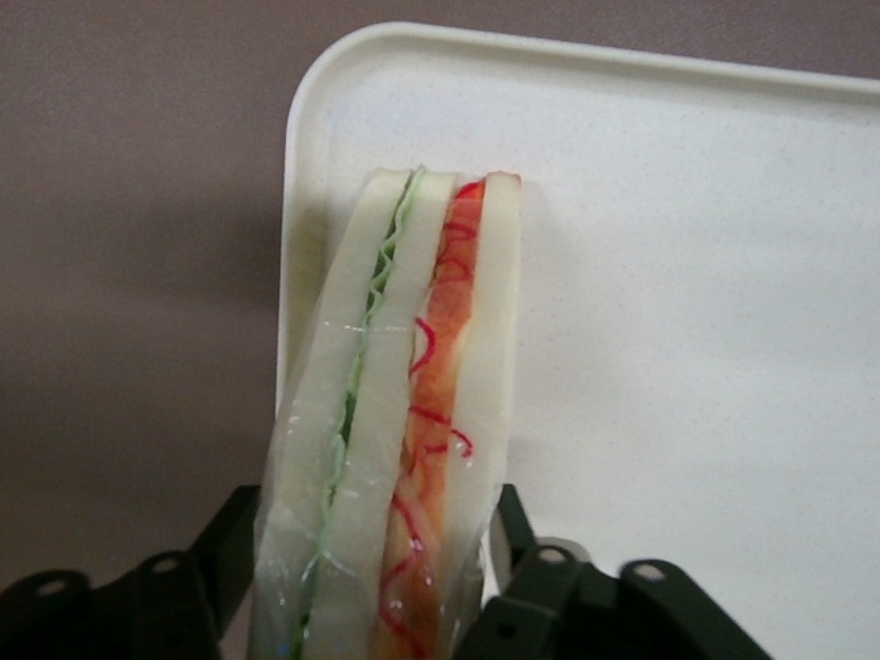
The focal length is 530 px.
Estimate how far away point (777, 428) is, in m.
0.184
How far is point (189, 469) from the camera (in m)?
0.209
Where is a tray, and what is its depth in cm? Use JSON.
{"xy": [697, 422], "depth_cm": 18.6}
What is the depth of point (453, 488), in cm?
11.7
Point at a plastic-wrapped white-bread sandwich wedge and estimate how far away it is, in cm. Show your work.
Location: (389, 457)
Edge pixels: (282, 398), (505, 440)
Span in pixels = sqrt((505 - 282)^2 + (440 - 398)^2) = 227 px
Actual span ≈ 5.3 cm
Depth = focal length * actual span / span in pixels = 530 * 5.3 / 227 = 12.4 cm
